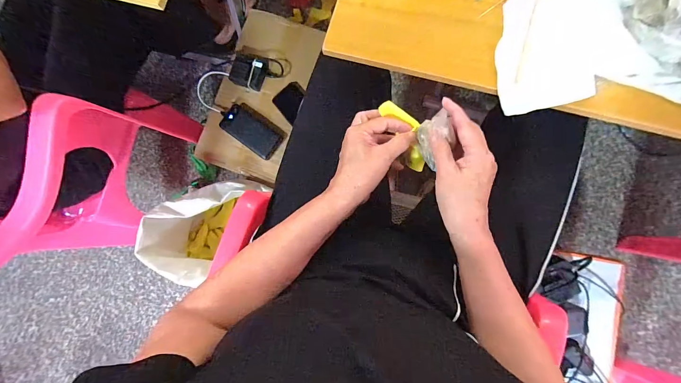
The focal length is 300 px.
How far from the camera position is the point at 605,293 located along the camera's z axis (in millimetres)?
608

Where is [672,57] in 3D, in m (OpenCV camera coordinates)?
(0.357, -0.144, 0.323)

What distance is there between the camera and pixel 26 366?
101.8 centimetres

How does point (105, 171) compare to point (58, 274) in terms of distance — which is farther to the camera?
point (58, 274)

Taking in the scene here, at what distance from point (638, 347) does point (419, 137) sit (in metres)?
0.889

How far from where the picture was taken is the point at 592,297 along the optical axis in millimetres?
614

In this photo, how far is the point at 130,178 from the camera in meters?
0.989

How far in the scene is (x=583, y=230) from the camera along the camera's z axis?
2.601 feet

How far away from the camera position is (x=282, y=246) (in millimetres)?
329

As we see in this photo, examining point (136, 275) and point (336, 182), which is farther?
point (136, 275)

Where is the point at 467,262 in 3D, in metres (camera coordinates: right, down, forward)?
(0.136, 0.076, 0.322)

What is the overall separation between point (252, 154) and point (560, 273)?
70.8cm

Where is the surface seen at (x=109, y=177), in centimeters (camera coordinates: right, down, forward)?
(-50.7, -3.1, 66.0)

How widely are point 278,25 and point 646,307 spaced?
1.203 meters

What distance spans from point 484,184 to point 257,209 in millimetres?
295

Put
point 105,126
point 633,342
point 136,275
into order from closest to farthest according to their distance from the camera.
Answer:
point 105,126 → point 633,342 → point 136,275

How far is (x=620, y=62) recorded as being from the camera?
0.354 metres

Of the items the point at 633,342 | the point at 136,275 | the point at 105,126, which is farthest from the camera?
the point at 136,275

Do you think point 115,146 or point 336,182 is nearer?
point 336,182

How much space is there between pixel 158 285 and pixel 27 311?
494 millimetres

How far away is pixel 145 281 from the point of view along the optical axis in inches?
38.29

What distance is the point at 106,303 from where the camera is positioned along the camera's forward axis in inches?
38.37

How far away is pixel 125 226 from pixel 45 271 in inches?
21.51
